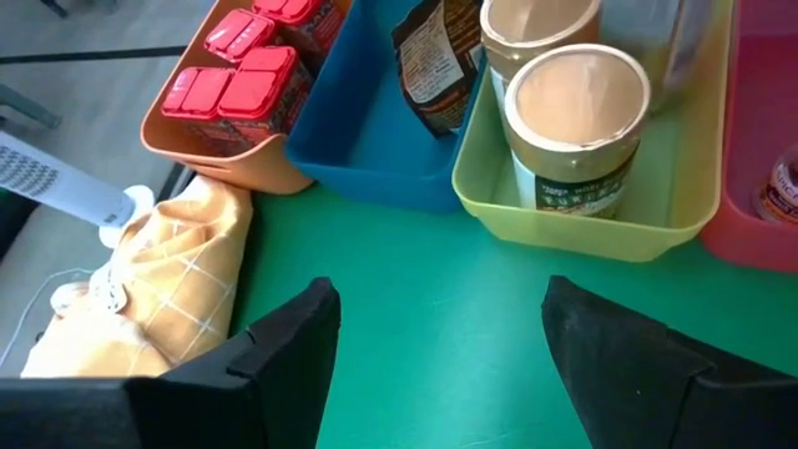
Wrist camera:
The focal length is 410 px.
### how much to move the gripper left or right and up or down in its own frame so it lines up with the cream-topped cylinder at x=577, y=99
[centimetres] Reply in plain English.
The sideways and vertical offset from the gripper's axis to the cream-topped cylinder at x=577, y=99 is 6.5 cm right and 4.9 cm up.

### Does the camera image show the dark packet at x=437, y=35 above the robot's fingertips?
Yes.

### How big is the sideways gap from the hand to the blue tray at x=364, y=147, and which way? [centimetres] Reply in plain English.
Centering the tool tip on the blue tray at x=364, y=147 calls for a sideways translation of 4.4 cm left.

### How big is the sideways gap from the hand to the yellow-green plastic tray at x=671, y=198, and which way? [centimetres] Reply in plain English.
Centering the tool tip on the yellow-green plastic tray at x=671, y=198 calls for a sideways translation of 15.6 cm right.

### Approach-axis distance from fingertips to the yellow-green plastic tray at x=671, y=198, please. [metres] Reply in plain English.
The forward offset of the yellow-green plastic tray at x=671, y=198 from the gripper's fingertips along the gripper's pointing direction is 0.143 m.

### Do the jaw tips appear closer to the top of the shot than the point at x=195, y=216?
No.

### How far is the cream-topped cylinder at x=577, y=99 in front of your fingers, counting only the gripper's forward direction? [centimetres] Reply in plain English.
Moving straight along its axis, the tool tip reaches the level of the cream-topped cylinder at x=577, y=99 after 8.4 cm.

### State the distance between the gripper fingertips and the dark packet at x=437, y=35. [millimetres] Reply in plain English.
The Euclidean distance from the gripper fingertips to the dark packet at x=437, y=35 is 197 mm.

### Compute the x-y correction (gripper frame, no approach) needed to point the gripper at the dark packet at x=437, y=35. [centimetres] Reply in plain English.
To line the gripper up with the dark packet at x=437, y=35 in its own frame, it should move 1.0 cm right and 8.3 cm up.

